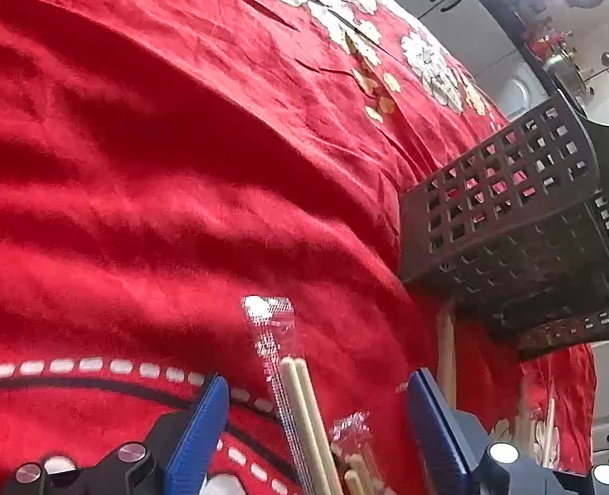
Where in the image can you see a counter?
(496, 5)

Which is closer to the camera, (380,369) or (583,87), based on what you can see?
(380,369)

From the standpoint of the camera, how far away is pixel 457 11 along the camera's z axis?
1234 mm

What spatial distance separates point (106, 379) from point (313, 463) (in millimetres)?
75

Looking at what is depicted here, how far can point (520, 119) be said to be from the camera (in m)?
0.172

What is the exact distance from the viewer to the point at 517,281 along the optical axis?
183mm

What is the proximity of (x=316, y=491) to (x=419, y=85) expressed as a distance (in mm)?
346

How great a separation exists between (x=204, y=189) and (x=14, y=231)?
0.070m

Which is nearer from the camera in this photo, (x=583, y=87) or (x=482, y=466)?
(x=482, y=466)

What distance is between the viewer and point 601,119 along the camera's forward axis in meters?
1.390

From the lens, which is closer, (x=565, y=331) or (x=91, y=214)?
(x=91, y=214)

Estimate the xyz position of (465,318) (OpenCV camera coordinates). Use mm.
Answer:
(101, 43, 215)

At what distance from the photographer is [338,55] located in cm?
25.3

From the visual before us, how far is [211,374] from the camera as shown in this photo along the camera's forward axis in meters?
0.109

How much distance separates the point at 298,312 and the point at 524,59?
68.78 inches

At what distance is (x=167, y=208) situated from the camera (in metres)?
0.121

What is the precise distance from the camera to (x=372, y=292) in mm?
170

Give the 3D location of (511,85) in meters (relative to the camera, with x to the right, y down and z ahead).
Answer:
(0.875, -0.726, 1.321)
